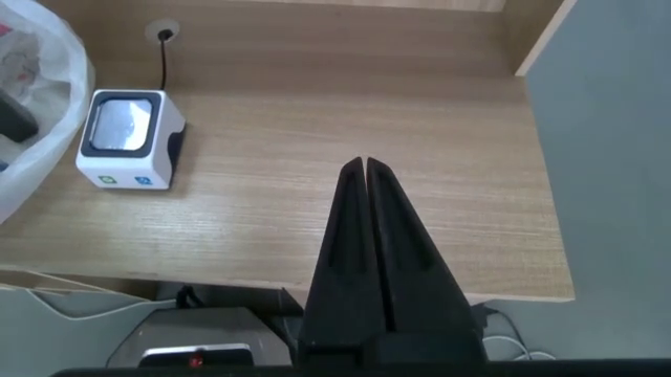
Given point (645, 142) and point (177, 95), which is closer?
point (177, 95)

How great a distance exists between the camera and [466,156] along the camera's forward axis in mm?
479

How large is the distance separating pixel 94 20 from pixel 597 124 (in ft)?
5.55

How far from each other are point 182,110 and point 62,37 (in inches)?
6.85

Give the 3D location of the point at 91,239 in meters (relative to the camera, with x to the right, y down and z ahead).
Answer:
(-0.298, 0.064, 0.420)

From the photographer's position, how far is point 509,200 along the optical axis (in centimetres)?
45.3

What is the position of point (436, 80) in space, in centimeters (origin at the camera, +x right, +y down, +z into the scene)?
(16.0, -16.7, 53.4)

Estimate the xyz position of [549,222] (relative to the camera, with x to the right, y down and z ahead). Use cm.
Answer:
(28.0, 4.6, 44.3)

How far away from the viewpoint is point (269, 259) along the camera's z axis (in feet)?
1.36

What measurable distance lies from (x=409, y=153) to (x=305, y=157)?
0.14 metres

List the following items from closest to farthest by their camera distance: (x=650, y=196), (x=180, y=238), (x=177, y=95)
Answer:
(x=180, y=238) → (x=177, y=95) → (x=650, y=196)

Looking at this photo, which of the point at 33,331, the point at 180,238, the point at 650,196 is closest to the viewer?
the point at 180,238

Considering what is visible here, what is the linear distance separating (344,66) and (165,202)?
33.1 cm

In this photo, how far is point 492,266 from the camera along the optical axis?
417 millimetres

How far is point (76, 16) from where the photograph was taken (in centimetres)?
58.5

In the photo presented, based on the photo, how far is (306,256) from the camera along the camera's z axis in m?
0.42

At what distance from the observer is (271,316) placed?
104.5 cm

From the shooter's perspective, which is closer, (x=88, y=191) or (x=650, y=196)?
(x=88, y=191)

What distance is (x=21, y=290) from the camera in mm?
1076

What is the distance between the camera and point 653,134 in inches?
54.13

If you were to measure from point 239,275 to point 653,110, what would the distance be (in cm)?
182.8

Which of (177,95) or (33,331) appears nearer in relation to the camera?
(177,95)

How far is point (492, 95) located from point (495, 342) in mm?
875
